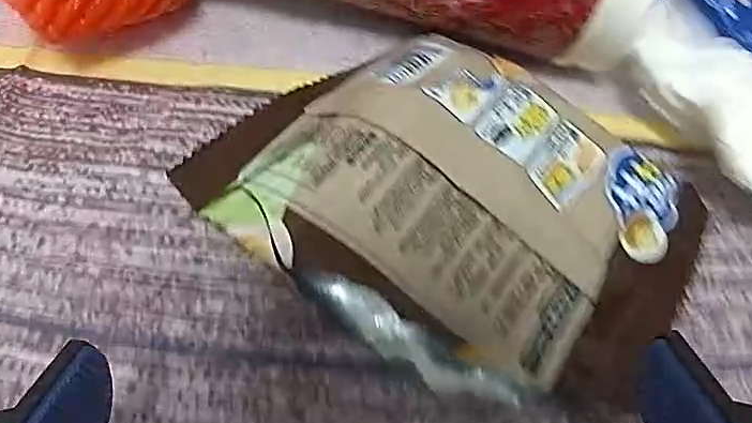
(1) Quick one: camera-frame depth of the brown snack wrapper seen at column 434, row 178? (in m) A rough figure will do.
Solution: 0.17 m
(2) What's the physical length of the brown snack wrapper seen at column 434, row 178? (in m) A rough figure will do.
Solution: 0.13 m
